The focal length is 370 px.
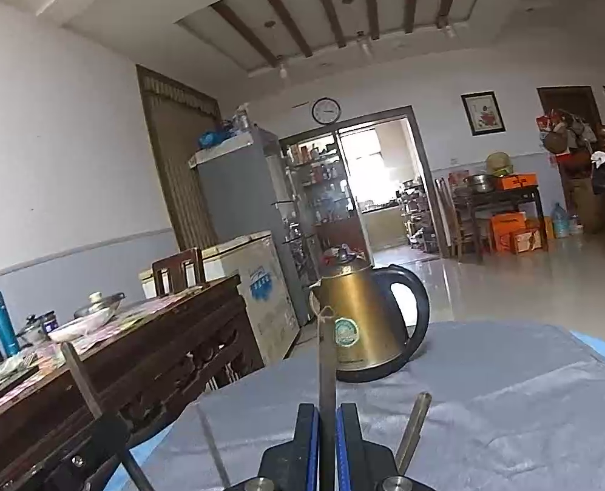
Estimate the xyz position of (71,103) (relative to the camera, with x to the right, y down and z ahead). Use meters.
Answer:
(-1.407, -0.947, 1.868)

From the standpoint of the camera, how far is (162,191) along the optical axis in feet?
8.876

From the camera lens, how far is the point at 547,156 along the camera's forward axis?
4025 mm

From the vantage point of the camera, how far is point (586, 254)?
9.474ft

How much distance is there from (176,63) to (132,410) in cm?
336.2

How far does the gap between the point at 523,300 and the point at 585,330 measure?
2.381ft

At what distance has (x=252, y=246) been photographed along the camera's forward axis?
7.928 ft

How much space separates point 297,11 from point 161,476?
3527 mm

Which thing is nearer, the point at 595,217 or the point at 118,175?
the point at 118,175

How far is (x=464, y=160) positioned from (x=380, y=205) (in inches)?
51.12

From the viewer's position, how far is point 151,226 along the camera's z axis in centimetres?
245.1

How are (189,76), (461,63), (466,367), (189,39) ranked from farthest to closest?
(461,63) > (189,76) > (189,39) > (466,367)

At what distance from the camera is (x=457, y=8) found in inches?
123.26

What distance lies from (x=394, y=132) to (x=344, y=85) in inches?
35.50

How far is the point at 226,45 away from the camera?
3.230 meters

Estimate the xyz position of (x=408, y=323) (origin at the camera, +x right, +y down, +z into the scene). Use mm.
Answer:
(197, 141, 659)

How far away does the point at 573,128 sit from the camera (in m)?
3.877

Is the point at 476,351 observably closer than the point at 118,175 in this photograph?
Yes

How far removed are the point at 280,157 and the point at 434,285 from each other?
2.012m

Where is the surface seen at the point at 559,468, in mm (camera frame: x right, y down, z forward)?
(270, 219, 267)

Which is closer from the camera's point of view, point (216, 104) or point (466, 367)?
point (466, 367)

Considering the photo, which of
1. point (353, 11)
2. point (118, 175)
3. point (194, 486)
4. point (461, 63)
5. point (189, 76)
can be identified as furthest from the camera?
point (461, 63)

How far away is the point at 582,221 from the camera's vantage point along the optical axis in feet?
12.283
